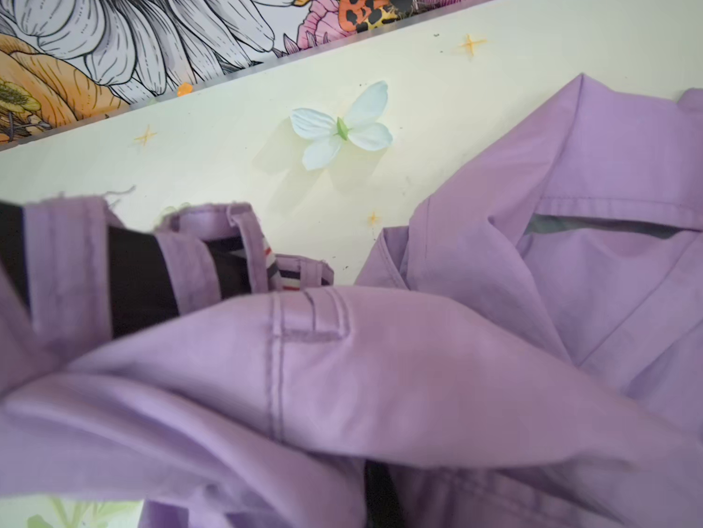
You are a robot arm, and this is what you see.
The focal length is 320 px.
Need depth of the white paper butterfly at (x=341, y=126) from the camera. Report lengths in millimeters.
324 mm
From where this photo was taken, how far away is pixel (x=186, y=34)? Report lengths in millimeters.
386 mm
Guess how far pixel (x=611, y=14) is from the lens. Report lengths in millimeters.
291 mm
